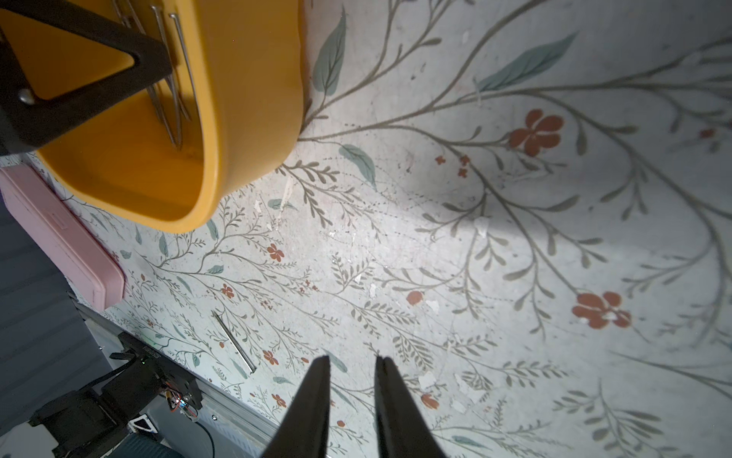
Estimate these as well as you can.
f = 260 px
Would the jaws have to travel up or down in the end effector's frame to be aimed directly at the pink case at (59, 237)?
Down.
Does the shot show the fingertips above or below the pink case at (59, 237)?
Below.
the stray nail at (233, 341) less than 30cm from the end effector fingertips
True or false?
True.
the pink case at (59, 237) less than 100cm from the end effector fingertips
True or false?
True.
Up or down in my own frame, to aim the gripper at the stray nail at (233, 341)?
Down.
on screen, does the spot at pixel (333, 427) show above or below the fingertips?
Below.
